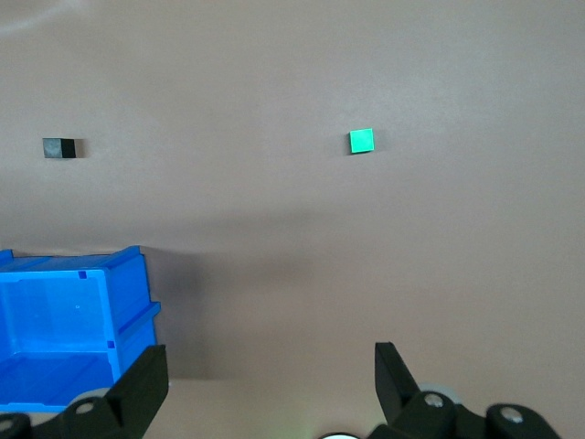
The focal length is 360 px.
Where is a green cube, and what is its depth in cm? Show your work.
Pixel: (360, 137)
Endpoints: (350, 142), (373, 139)
Apparent span = sqrt((373 - 350)**2 + (142 - 139)**2) = 23 px
Real span ~ 3.7 cm
Depth = focal length * real span / apparent span = 360 * 3.7 / 23 = 57.9 cm
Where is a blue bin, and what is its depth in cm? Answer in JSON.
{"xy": [78, 315], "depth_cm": 71.6}
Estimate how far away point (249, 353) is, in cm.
70.0
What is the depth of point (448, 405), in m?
0.101
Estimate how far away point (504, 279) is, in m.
0.613
